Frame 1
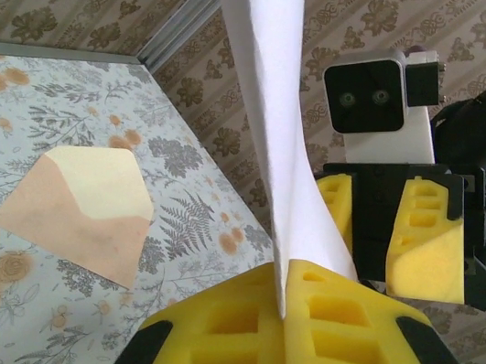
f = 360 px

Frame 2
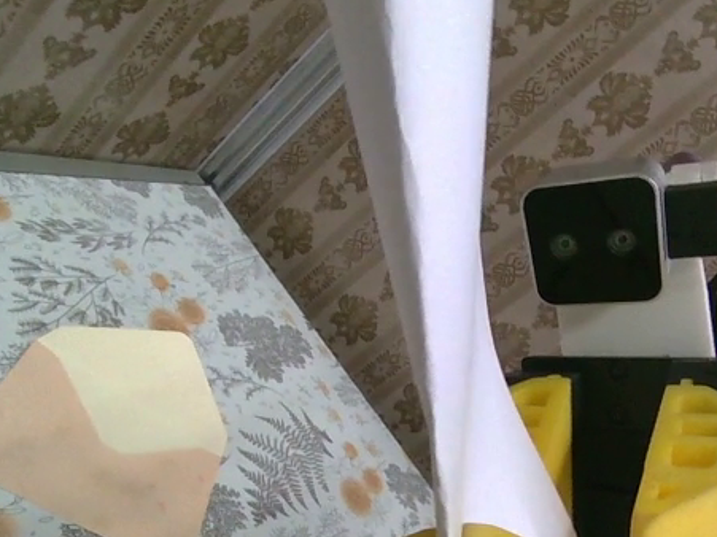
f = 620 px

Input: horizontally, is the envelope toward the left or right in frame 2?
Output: left
